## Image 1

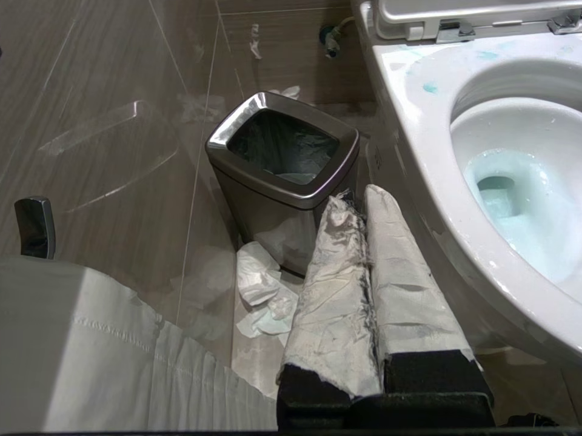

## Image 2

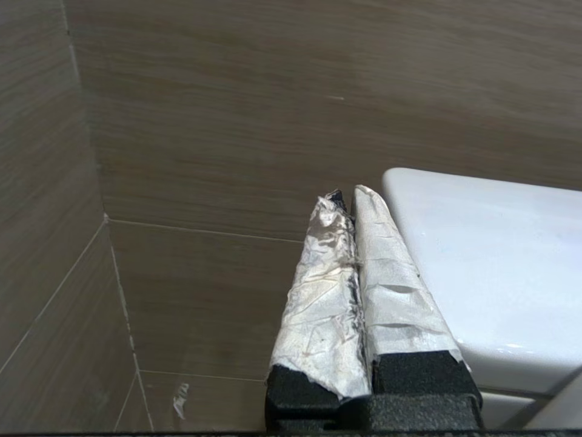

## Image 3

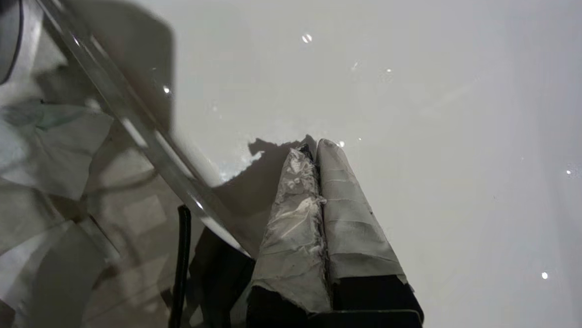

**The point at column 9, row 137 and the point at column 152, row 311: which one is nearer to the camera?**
The point at column 9, row 137.

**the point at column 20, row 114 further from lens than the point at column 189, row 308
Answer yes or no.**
No.

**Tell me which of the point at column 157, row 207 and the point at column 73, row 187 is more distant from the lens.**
The point at column 157, row 207.

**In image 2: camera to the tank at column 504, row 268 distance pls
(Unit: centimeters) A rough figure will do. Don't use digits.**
Twenty-three centimetres.

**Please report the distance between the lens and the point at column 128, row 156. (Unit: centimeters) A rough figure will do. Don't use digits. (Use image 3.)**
Sixty centimetres.

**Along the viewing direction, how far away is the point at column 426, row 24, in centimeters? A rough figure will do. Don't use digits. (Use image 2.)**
Thirty-nine centimetres.

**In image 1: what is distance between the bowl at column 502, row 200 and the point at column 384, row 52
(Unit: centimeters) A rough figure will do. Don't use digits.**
Thirty centimetres.

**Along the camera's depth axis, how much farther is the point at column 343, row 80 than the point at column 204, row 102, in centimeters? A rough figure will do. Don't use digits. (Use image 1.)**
Thirty-one centimetres.

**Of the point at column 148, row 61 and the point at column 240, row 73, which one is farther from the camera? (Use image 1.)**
The point at column 240, row 73.

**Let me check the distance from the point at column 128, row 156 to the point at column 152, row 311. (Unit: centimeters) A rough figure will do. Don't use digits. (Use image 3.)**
Thirty-five centimetres.

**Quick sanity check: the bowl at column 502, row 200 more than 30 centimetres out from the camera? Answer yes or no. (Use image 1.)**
Yes.

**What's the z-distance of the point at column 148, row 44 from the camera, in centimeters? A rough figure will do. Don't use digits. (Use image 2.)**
Forty-two centimetres.

